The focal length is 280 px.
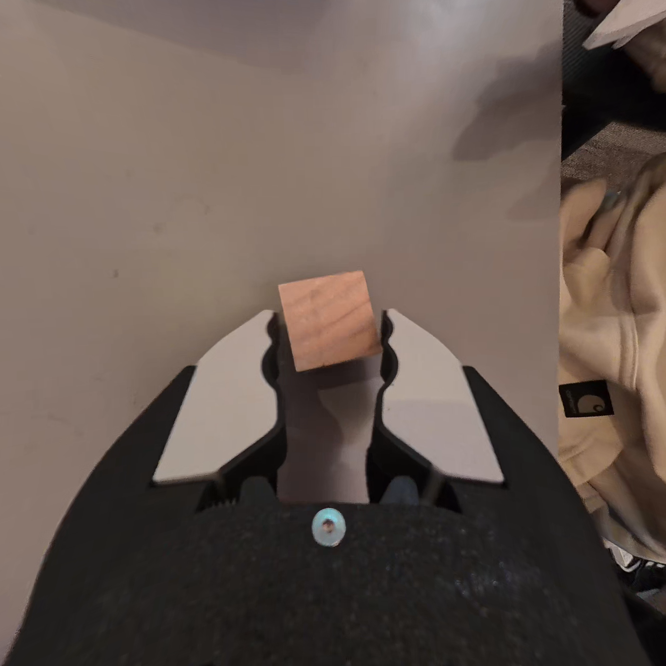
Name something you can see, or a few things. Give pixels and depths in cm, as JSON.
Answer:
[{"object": "light wooden cube", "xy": [329, 321], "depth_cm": 12.2}]

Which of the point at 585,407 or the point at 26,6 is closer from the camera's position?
the point at 26,6

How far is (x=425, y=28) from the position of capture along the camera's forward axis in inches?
7.48

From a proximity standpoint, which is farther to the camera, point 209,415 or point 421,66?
point 421,66

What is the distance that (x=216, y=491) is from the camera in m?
0.062

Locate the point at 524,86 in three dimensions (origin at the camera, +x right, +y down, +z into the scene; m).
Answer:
(0.135, -0.173, 0.196)

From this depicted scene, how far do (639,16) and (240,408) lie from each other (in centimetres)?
18.2

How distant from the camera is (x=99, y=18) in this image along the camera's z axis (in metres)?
0.162

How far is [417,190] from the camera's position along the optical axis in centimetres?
17.8

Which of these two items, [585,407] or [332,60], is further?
[585,407]

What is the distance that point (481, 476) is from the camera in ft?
0.199

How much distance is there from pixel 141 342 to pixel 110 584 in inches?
5.10

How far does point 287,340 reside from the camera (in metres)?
0.158

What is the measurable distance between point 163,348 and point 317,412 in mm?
90

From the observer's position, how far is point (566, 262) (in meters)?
0.274

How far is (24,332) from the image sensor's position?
0.141 meters

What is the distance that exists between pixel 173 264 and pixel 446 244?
0.162 m

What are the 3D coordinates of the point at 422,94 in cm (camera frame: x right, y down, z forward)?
(5.9, -15.8, 18.5)
